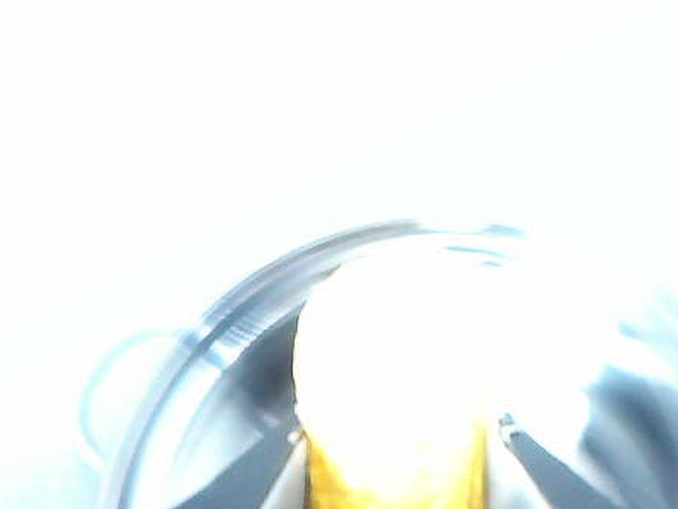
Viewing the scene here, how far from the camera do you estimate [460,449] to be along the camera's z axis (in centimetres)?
11.4

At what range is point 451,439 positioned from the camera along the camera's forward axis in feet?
0.374

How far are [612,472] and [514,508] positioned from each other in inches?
8.40

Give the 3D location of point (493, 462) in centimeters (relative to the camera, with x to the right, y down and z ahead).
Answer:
(2.7, 3.7, 11.8)

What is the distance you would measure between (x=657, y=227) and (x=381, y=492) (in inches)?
18.35

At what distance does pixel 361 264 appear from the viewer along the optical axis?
127mm

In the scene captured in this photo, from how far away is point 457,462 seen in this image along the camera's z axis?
114 millimetres

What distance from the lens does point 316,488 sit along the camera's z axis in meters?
0.116

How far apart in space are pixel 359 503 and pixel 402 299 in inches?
1.40

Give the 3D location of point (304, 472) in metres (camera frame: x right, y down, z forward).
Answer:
(-0.006, 0.037, 0.117)

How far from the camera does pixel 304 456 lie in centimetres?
11.8

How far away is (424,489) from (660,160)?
20.62 inches

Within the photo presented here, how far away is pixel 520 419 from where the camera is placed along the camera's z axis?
0.976ft

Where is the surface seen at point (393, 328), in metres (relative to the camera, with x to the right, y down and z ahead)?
(0.009, 0.013, 0.120)

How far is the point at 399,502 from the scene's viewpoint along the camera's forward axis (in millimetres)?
112

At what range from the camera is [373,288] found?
12.4cm
